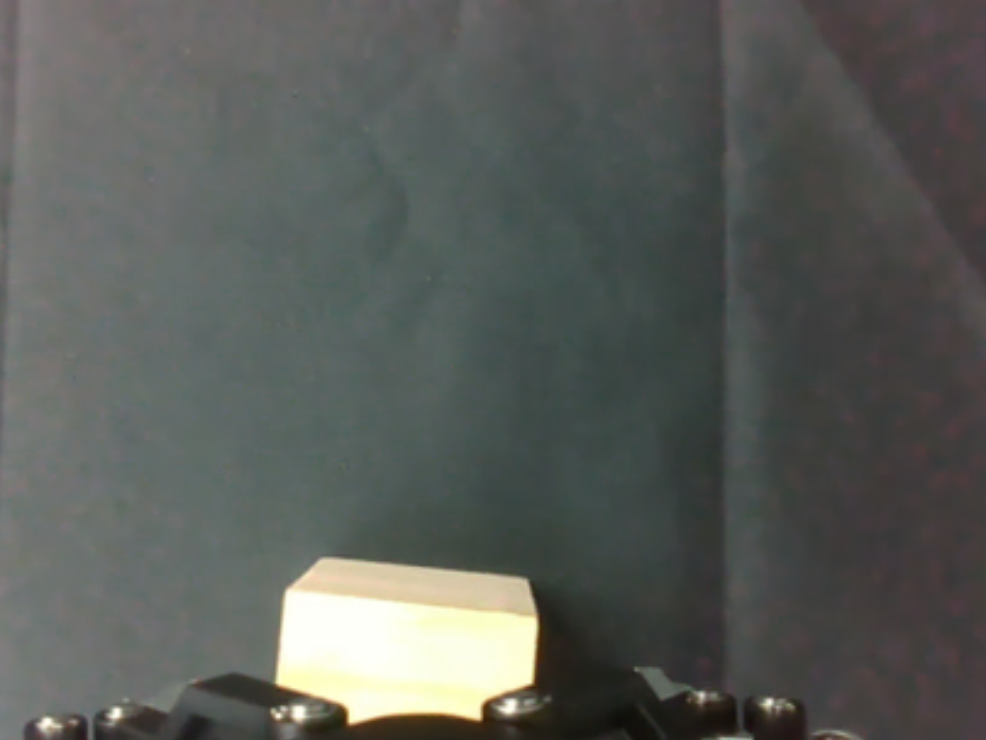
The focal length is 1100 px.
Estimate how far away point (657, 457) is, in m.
0.321
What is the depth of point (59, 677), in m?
0.323
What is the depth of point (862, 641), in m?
0.317
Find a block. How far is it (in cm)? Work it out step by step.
Pixel: (408, 638)
Edge pixels: (280, 633), (535, 659)
Size in the image = √((535 − 280)² + (659 − 633)²) = 256 px
Real size ≈ 6.1 cm
Depth = focal length × real size ÷ size in the image = 1100 × 6.1 ÷ 256 = 26.2 cm
